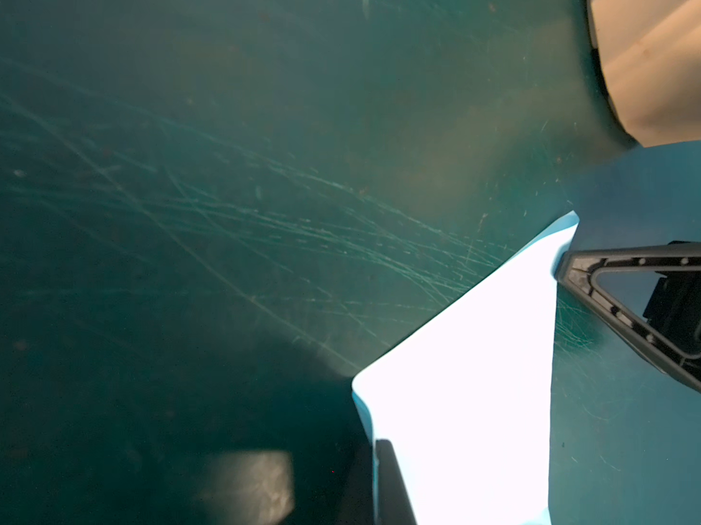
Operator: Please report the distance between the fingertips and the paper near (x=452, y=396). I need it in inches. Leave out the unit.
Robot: 1.3
